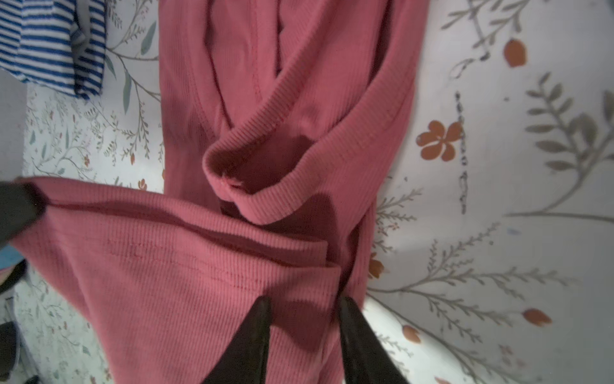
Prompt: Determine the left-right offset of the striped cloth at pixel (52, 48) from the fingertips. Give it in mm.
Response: left by 255 mm

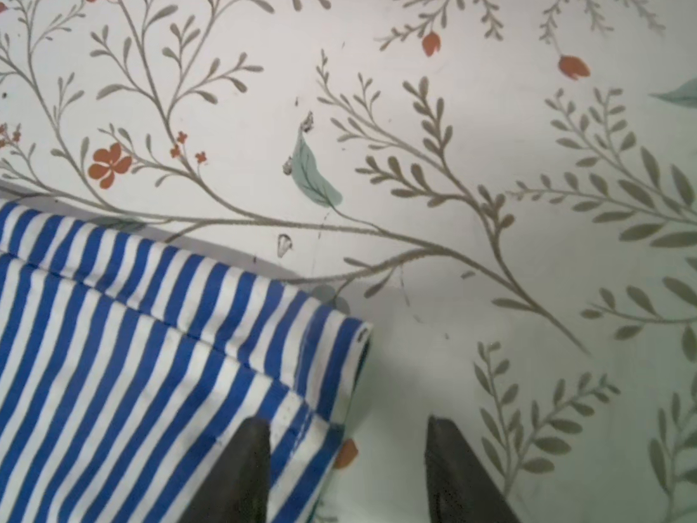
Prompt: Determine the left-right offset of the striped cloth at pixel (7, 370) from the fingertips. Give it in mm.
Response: left by 113 mm

